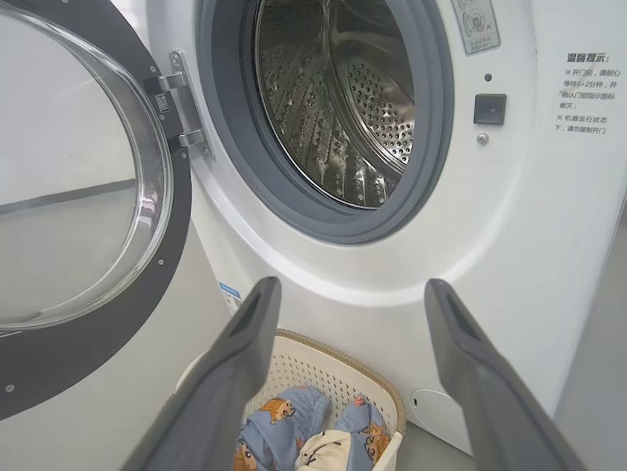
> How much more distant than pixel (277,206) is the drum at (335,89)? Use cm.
24.8 cm more distance.
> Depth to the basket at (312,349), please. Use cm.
54.2 cm.
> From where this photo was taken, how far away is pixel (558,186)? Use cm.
Somewhere near 24.1 cm.
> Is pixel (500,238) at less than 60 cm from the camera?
yes
